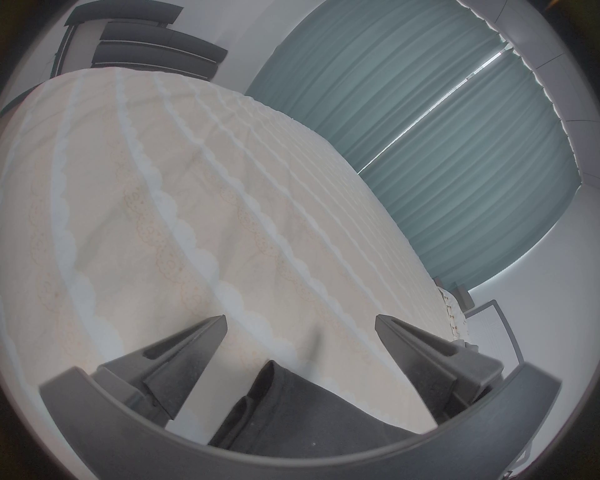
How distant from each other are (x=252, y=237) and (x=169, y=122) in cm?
18.8

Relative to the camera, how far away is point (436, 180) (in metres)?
1.057

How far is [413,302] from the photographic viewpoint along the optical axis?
37.6 centimetres

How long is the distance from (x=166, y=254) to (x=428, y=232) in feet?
5.624

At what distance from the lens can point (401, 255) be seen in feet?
1.849

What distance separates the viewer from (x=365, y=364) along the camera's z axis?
0.146 metres

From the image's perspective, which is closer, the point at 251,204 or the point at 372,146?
the point at 251,204

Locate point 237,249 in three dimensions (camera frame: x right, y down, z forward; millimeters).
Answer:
(-51, 8, 127)

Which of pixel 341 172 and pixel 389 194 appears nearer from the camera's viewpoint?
pixel 341 172

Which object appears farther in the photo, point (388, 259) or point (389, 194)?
point (389, 194)

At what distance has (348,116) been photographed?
1.193 metres

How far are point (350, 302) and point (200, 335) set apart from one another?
0.171 m

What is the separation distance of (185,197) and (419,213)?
1615 mm

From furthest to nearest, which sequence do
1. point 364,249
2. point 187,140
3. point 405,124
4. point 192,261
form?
point 405,124 → point 364,249 → point 187,140 → point 192,261

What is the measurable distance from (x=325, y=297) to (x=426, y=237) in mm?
1592

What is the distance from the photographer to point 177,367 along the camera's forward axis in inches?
1.78

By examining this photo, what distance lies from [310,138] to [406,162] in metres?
0.994

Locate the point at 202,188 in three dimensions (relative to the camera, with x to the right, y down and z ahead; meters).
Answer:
(-0.090, -0.048, 0.132)

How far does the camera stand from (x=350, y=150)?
51.35 inches

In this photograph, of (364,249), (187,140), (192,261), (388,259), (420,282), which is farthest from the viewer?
(420,282)

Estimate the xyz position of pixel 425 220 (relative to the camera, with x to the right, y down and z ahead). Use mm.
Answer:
(1127, -172, 1218)

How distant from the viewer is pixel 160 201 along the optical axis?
97 millimetres

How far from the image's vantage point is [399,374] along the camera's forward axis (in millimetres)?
172
